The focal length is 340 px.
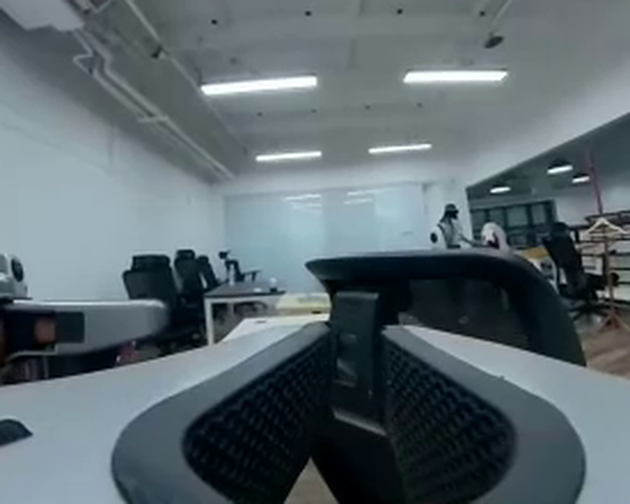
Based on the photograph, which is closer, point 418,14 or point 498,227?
point 418,14

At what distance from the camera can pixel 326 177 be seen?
19.041 ft

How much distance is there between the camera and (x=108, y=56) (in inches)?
98.70

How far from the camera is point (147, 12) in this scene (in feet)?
9.473

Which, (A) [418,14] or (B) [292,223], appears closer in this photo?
(A) [418,14]

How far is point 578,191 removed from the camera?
4892mm

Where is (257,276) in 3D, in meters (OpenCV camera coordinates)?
(-0.964, 0.417, 5.971)

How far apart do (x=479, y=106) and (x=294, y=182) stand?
3.719 meters

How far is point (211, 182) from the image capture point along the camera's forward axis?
617.9 centimetres

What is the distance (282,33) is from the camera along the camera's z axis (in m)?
3.449

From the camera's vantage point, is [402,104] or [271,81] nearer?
[271,81]

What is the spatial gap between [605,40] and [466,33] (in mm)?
1708

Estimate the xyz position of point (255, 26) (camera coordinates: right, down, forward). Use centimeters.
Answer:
(-73.3, -247.5, 331.6)

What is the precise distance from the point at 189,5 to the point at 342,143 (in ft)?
11.362

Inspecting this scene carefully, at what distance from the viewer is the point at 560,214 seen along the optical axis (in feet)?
17.452

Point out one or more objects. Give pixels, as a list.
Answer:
- thin black chair bar (353,356)

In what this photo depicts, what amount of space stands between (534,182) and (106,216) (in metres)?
6.497

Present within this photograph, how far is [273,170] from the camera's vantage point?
5.884 m
